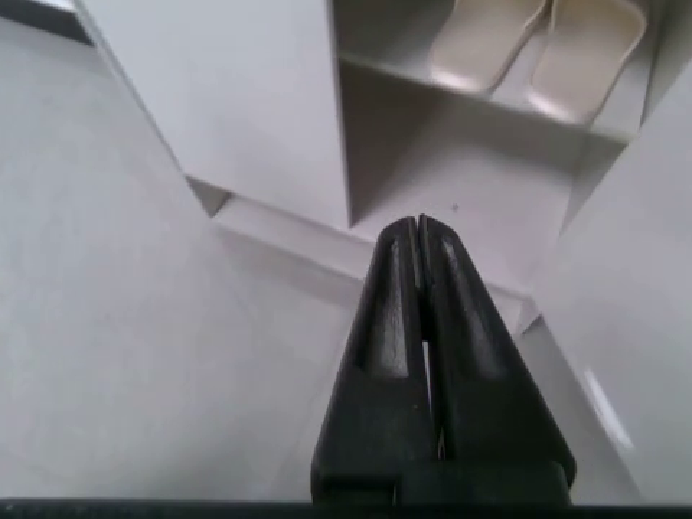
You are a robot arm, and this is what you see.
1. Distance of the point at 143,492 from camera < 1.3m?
Yes.
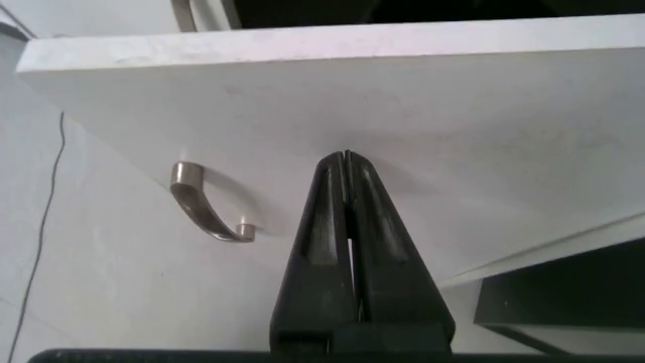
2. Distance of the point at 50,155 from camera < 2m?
Yes.
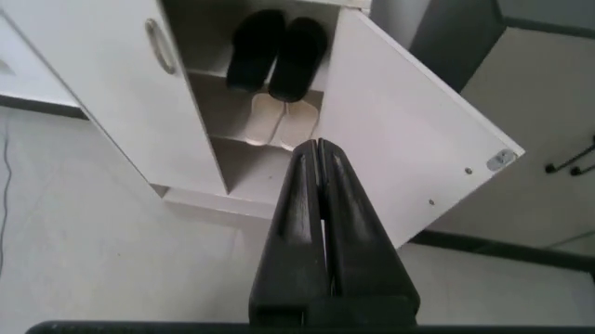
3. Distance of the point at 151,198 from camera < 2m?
Yes.
